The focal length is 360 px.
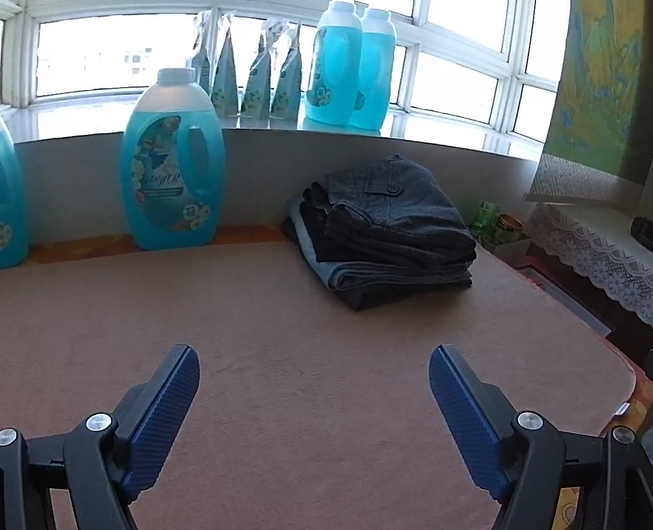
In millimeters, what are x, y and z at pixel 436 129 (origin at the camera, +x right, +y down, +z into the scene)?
(344, -417, 1015)

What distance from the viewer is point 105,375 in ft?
0.972

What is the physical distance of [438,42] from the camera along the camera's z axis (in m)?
1.367

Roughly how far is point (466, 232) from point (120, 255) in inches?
20.64

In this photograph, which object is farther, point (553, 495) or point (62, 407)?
point (62, 407)

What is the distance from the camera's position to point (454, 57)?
144.3cm

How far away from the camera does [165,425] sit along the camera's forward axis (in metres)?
0.082

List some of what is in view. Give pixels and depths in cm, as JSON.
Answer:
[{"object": "tan mat", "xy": [263, 361], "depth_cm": 36.3}]

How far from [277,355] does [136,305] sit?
0.191 m

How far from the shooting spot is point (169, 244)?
53.1 centimetres

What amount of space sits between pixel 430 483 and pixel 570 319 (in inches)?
17.26

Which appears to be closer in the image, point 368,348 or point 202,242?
point 368,348

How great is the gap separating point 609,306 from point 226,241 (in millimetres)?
1081

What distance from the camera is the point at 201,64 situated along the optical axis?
0.586m

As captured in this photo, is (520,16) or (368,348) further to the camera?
(520,16)

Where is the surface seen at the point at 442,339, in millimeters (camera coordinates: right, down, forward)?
(151, 97, 441)

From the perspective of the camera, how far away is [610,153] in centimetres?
107.6

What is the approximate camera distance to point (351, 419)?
0.315 meters
